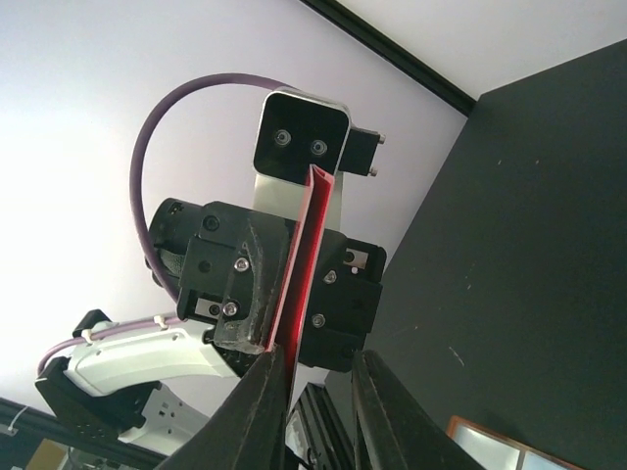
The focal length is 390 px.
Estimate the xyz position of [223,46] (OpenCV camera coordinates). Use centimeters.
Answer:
(-17.2, -38.1, 76.4)

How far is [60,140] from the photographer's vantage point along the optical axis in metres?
0.73

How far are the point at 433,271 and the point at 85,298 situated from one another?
0.69 meters

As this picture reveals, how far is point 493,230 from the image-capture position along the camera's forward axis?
558 mm

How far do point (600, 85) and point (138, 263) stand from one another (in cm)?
83.7

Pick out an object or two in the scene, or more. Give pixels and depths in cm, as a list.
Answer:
- card holder (510, 448): 36.7 cm

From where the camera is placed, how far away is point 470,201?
64.7cm

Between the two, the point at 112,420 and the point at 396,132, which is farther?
the point at 396,132

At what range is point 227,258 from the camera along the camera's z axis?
19.5 cm

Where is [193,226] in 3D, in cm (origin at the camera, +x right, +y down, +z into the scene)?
(-8.0, -0.7, 26.5)

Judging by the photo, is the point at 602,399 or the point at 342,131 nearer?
the point at 342,131

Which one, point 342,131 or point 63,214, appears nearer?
point 342,131

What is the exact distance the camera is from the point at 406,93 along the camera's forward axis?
84.7cm

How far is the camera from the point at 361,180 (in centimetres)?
85.6

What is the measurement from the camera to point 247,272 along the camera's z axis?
177mm

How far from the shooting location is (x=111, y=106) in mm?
742

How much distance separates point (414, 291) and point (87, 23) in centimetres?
78.5

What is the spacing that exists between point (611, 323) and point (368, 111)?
0.62 m
